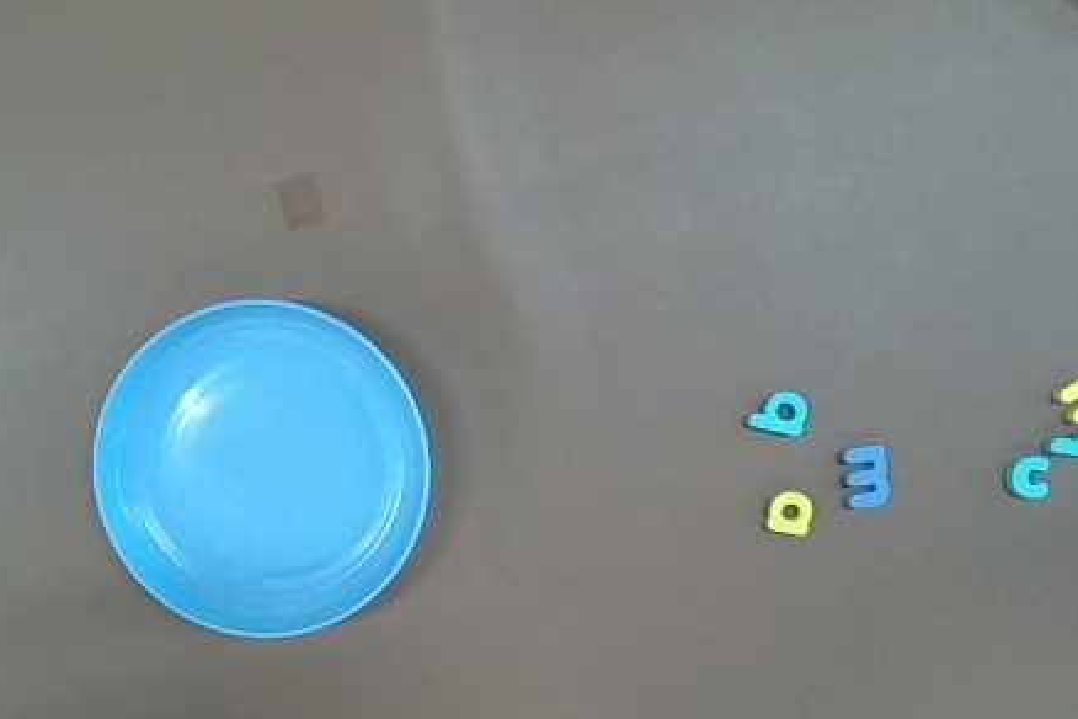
Determine the physical width of the blue plate seen at (262, 471). (Unit: centimeters) Answer: Just about 19.9 centimeters.
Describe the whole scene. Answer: A shiny, round blue dish sits empty on the left of a plain brownish surface. Small toy letters in yellow, teal and blue are scattered on the right, some cut off by the edge of the view. A small brown square patch is on the surface above the dish.
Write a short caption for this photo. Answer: A round blue dish and some colourful toy letters lie on a brown surface.
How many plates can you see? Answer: There is one plate.
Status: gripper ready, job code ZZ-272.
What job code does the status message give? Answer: ZZ-272
